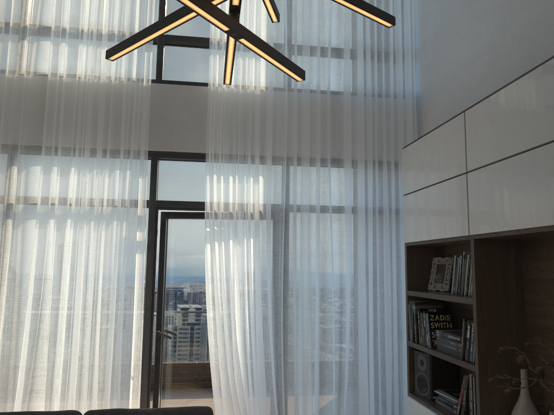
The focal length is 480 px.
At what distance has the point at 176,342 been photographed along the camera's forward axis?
14.1 ft

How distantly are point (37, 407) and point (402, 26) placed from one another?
4.58 meters

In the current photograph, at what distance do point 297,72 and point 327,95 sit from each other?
3.17 m

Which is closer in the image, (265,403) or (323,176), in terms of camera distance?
(265,403)

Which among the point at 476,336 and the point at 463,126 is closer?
the point at 476,336

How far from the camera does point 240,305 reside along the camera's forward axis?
153 inches

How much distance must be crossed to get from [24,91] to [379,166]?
3.12 meters

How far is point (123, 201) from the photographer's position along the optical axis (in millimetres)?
3958

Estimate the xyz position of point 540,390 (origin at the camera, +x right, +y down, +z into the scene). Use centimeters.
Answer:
(150, 105, 273)

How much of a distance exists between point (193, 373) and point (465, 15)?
3736 millimetres

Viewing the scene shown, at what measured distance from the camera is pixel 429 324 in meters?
3.46

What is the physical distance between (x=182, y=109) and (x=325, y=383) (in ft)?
8.72

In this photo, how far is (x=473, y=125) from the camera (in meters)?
2.90

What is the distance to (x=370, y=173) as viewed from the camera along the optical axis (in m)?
4.28

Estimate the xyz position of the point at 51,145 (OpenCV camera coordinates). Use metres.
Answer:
(-1.85, -0.51, 3.92)

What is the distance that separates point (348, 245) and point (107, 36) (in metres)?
2.75

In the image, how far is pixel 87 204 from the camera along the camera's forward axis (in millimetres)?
3938

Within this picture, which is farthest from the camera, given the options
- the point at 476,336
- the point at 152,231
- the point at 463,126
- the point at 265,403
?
the point at 152,231

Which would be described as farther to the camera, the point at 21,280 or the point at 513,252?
the point at 21,280

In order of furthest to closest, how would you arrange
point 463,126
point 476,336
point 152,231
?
point 152,231 → point 463,126 → point 476,336

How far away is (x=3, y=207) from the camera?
3821mm

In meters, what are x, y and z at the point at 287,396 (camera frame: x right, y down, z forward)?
(0.09, 1.60, 4.06)

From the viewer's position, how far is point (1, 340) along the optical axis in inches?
144
